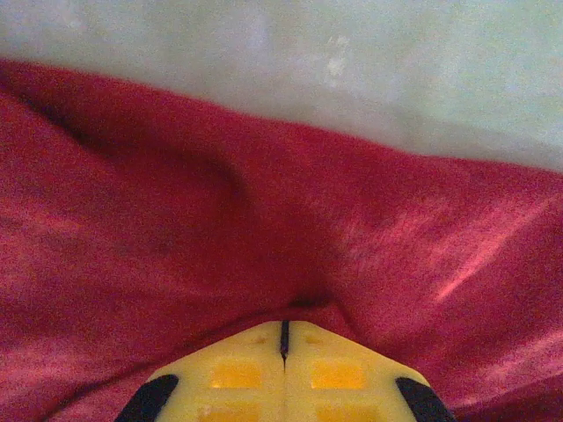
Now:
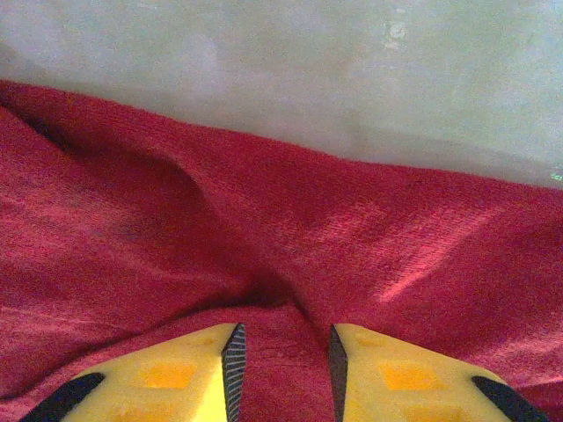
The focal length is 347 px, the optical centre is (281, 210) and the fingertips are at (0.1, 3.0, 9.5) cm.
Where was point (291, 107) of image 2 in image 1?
[347, 96]
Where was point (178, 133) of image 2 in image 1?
[228, 123]
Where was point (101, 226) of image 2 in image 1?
[122, 240]
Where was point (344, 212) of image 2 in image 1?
[413, 209]
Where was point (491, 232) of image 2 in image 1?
[540, 224]
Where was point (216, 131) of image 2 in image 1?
[271, 122]
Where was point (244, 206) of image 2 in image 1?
[306, 207]
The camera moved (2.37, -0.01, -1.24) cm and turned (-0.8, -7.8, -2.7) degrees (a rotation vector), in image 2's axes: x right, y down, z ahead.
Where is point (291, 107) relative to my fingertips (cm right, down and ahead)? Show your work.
In image 1: (347, 96)
Lens distortion: small
Corrected for the turn = (347, 96) rotated by (0.8, 7.8, 2.7) degrees = (404, 91)
Disparity in x = 404 - 291 = 113 px
Pixels from centre = 404 - 281 = 123 px
Depth = (focal length · move right - pixels from centre · move ahead) / disparity = (347 · 2.37 - 123 · (-1.24)) / 113 = (822.39 - (-152.52)) / 113 = 974.91 / 113 = 8.6 cm
Right of the camera = (x - centre x) · depth / focal length = (291 - 281) · 8.6 / 347 = 0.2 cm
Down from the camera = (y - centre y) · depth / focal length = (107 - 210) · 8.6 / 347 = -2.6 cm
Offset = (right, down, depth) - fingertips = (0.2, -2.6, 8.6) - (0.1, 3.0, 9.5) = (0.1, -5.6, -0.9) cm
Is that point where the fingertips would close? no
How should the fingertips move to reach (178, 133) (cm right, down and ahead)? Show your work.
In image 1: (228, 123)
Lens distortion: small
Corrected for the turn = (228, 123) rotated by (0.8, 7.8, 2.7) degrees = (280, 117)
Disparity in x = 280 - 178 = 102 px
Pixels from centre = 280 - 281 = -1 px
Depth = (focal length · move right - pixels from centre · move ahead) / disparity = (347 · 2.37 - (-1) · (-1.24)) / 102 = (822.39 - 1.24) / 102 = 821.15 / 102 = 8.1 cm
Right of the camera = (x - centre x) · depth / focal length = (178 - 281) · 8.1 / 347 = -2.4 cm
Down from the camera = (y - centre y) · depth / focal length = (133 - 210) · 8.1 / 347 = -1.8 cm
Offset = (right, down, depth) - fingertips = (-2.4, -1.8, 8.1) - (0.1, 3.0, 9.5) = (-2.5, -4.8, -1.4) cm
Is that point where the fingertips would close? no
